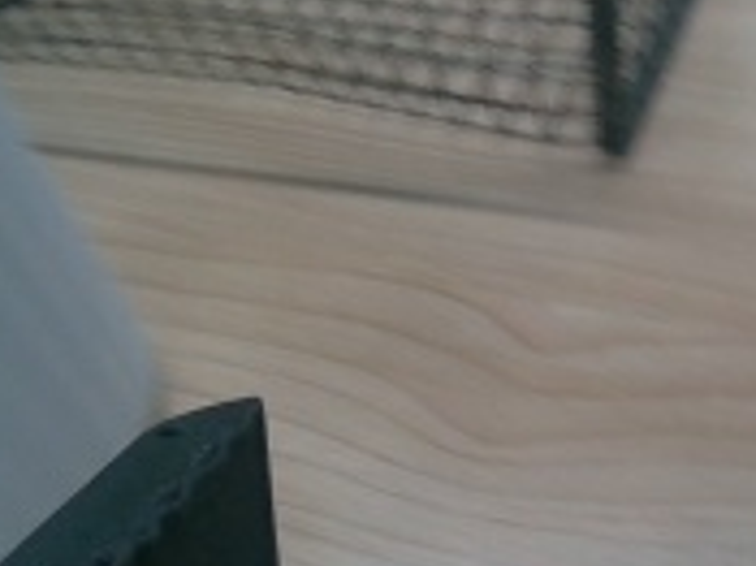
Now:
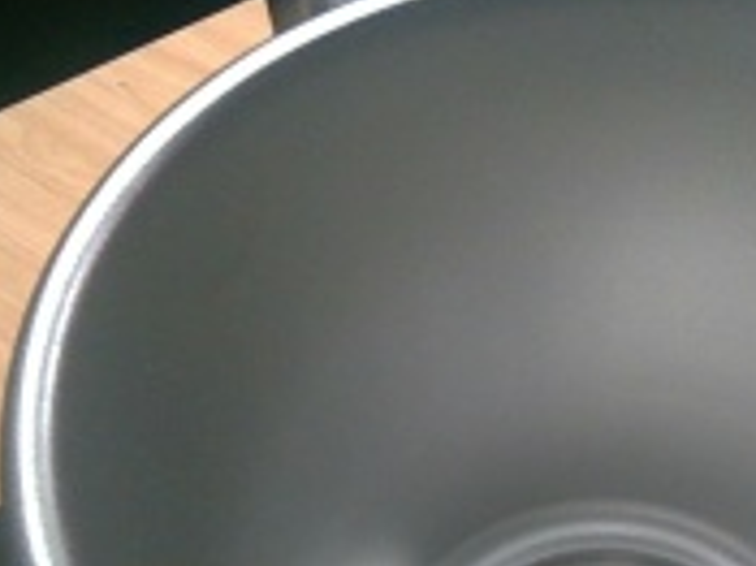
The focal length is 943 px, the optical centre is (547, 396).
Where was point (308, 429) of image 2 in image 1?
out of view
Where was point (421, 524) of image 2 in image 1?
out of view
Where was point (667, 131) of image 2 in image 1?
out of view
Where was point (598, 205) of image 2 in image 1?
out of view
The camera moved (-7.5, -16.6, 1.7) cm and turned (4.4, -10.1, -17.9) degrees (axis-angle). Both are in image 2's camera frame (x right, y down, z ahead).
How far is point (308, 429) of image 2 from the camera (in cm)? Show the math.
Match in image 1: out of view, so can't triangulate
Depth by eye: about 10.3 cm
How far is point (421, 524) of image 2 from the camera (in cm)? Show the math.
Match in image 1: out of view, so can't triangulate
Depth by eye: about 12.8 cm
